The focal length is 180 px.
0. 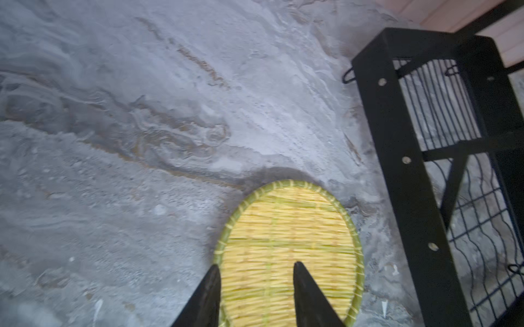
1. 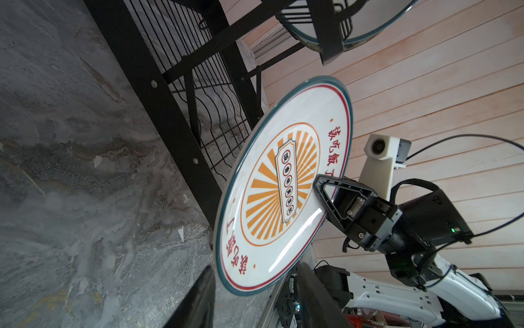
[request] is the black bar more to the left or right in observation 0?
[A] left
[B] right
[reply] B
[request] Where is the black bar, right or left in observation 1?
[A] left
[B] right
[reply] A
